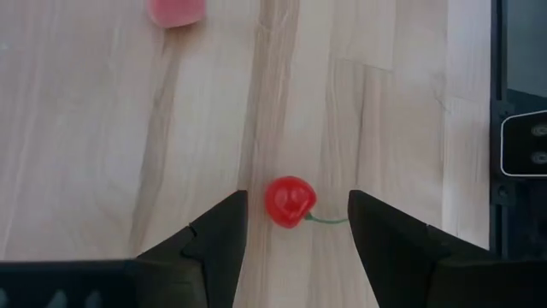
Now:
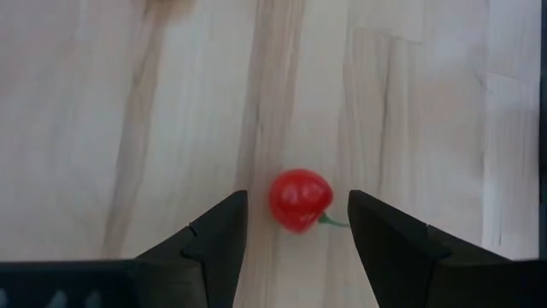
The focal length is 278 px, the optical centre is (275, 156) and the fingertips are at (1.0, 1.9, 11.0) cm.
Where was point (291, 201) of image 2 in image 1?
[282, 202]
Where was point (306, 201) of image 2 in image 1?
[294, 202]
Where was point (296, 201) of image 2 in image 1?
[286, 202]
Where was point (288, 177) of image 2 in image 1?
[280, 183]
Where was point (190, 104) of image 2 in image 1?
[200, 123]
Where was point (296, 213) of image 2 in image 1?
[286, 212]
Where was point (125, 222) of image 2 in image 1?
[147, 217]
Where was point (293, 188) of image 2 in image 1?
[284, 192]
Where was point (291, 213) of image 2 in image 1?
[282, 211]
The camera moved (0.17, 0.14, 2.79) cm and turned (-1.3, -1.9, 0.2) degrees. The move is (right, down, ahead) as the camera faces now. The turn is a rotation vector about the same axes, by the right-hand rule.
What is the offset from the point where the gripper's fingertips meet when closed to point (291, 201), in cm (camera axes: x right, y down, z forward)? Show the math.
In image 1: (282, 202)
Lens distortion: small
Corrected for the turn = (282, 202) rotated by (1.3, 1.9, -0.2) degrees = (291, 196)
Shift in y = 196 − 201 = -5 px, too small to triangulate
Depth by eye ≈ 10.9 cm
Right of the camera = (x − centre x) × depth ÷ focal length = (291 − 275) × 10.9 ÷ 278 = 0.6 cm
Down from the camera = (y − centre y) × depth ÷ focal length = (201 − 156) × 10.9 ÷ 278 = 1.8 cm
Offset = (right, down, depth) − fingertips = (0.6, 1.8, 10.9) − (1.0, 1.9, 11.0) = (-0.4, -0.1, -0.1) cm
Between the fingers? yes
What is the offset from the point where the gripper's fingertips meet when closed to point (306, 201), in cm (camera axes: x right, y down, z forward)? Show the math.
In image 1: (294, 202)
Lens distortion: small
Corrected for the turn = (294, 202) rotated by (1.3, 1.9, -0.2) degrees = (303, 196)
Shift in y = 196 − 201 = -5 px, too small to triangulate
Depth by eye ≈ 10.8 cm
Right of the camera = (x − centre x) × depth ÷ focal length = (306 − 275) × 10.8 ÷ 278 = 1.2 cm
Down from the camera = (y − centre y) × depth ÷ focal length = (201 − 156) × 10.8 ÷ 278 = 1.7 cm
Offset = (right, down, depth) − fingertips = (1.2, 1.7, 10.8) − (1.0, 1.9, 11.0) = (0.2, -0.2, -0.2) cm
Between the fingers? yes
